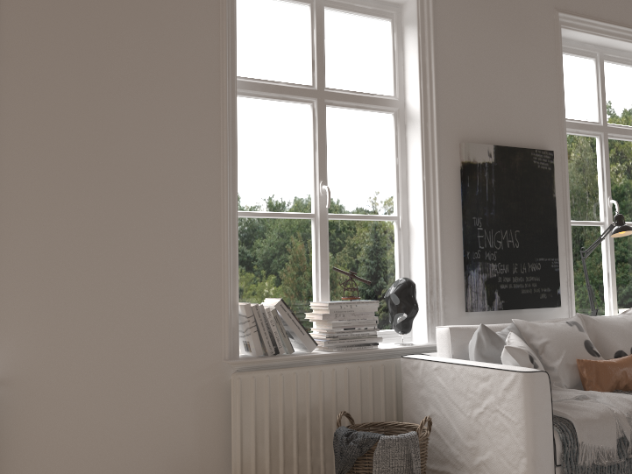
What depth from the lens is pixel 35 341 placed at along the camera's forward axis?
306 centimetres

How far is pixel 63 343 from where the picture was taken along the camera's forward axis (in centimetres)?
311

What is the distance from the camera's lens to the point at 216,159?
11.4 ft

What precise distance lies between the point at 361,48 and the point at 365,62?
78 millimetres

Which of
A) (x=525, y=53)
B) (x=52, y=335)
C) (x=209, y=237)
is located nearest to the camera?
(x=52, y=335)

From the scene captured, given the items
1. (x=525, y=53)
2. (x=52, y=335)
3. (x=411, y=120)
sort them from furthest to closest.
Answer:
(x=525, y=53) > (x=411, y=120) > (x=52, y=335)

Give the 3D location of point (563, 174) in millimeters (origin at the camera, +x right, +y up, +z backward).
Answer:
(1468, 369, -4548)

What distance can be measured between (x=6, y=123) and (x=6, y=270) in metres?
0.56

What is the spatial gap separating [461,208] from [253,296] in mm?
1231

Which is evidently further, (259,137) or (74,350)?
(259,137)

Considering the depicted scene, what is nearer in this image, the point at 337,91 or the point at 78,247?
the point at 78,247

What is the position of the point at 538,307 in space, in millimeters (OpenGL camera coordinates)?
(1249, -398, -4333)

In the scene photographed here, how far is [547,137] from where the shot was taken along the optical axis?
451 centimetres

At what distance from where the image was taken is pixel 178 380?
10.9 ft

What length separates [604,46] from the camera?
508cm

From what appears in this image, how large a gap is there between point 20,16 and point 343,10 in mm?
1673

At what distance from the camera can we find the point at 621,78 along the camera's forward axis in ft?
17.0

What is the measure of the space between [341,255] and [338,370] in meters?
0.64

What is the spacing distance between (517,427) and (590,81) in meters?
2.87

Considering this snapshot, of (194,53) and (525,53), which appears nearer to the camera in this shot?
(194,53)

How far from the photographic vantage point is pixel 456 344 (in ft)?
11.8

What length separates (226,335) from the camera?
3438 millimetres

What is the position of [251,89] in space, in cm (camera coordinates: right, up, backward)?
(-31, 72, -377)
